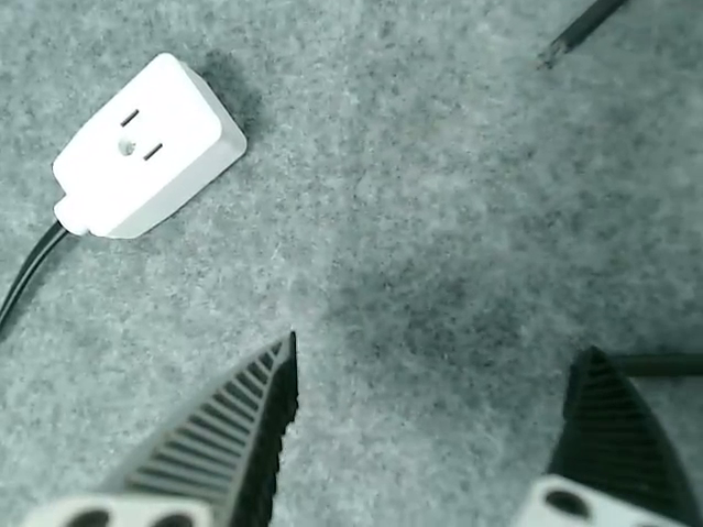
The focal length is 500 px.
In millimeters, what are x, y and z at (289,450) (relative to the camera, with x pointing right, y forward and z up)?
(-15, 124, -46)

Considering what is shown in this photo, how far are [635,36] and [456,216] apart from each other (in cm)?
5.5

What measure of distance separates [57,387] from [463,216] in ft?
0.37

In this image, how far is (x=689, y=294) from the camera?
0.11 metres

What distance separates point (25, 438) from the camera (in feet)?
0.44

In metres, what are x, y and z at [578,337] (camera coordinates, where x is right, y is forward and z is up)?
(0.051, 0.115, -0.017)

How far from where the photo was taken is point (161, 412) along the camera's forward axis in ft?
0.42

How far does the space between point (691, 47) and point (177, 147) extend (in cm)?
11.5

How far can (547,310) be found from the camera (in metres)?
0.12

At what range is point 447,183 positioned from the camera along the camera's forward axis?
0.12 m

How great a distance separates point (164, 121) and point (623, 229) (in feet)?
0.34

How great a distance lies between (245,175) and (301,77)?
2.7cm

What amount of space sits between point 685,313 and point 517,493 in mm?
55

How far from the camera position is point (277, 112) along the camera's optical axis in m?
0.12

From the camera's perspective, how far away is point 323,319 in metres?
0.12

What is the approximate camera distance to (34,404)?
13.3 centimetres

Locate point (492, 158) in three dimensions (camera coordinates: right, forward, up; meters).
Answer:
(0.033, 0.116, 0.024)

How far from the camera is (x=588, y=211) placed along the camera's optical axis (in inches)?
4.50
